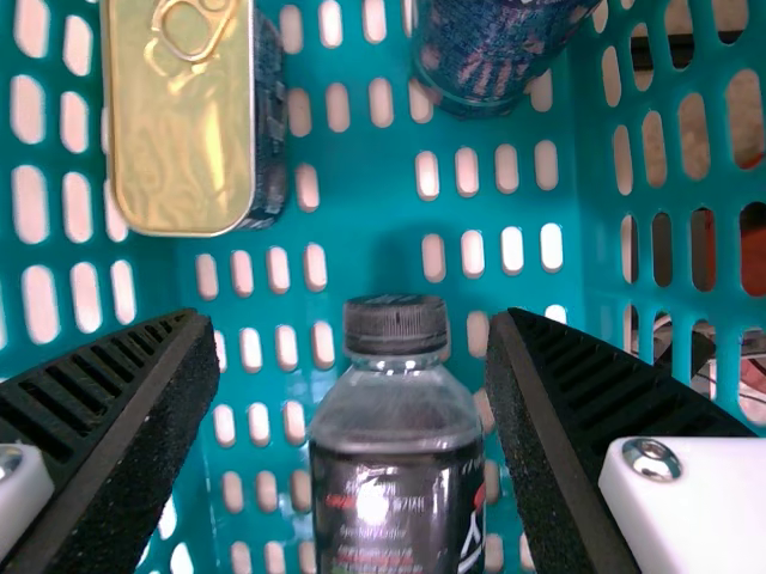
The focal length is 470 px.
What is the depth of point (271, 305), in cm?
22.6
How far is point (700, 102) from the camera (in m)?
0.141
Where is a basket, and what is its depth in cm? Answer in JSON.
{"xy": [491, 215], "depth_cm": 21.6}
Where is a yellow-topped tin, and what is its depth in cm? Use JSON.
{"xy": [176, 54], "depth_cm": 16.8}
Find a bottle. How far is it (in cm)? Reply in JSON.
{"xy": [395, 433], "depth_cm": 15.8}
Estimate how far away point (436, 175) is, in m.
0.216
